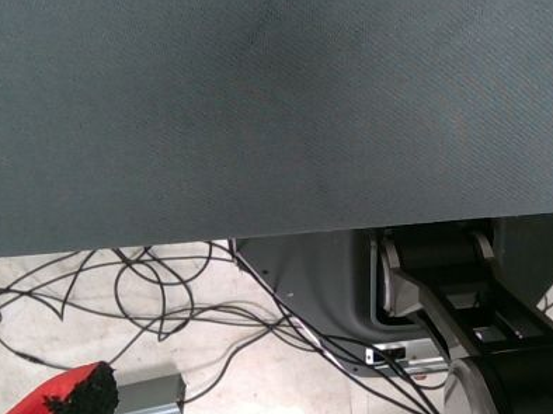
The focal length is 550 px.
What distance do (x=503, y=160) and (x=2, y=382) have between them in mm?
1432

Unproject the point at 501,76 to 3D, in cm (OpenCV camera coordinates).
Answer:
(6.2, -3.6, 14.9)

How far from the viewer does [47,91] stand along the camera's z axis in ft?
0.480

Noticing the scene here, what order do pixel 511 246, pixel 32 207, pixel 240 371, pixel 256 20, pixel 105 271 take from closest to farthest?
pixel 256 20 → pixel 32 207 → pixel 511 246 → pixel 105 271 → pixel 240 371

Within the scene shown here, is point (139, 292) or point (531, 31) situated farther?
point (139, 292)

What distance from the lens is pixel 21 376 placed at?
1.317 metres

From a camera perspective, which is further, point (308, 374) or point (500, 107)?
point (308, 374)

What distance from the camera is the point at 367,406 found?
1426mm

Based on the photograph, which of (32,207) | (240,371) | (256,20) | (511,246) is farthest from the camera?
(240,371)

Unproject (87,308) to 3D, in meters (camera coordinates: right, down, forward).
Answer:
(-0.413, 0.225, 1.232)

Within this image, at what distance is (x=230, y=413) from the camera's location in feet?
4.618

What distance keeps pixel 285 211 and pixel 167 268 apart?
1062 millimetres

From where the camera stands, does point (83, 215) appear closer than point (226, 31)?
No

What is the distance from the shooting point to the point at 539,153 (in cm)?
16.0

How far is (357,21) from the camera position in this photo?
0.141 m

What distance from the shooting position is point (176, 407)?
4.139ft

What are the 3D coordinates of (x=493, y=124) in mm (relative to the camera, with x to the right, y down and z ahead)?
(63, -24, 155)

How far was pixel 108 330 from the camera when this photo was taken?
1264mm

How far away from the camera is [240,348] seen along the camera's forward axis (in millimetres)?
1307

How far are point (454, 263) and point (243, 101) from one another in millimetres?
709

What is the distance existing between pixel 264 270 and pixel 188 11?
0.743 meters

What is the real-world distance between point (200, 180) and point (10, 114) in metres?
0.049

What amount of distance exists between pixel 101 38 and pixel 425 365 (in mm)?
879
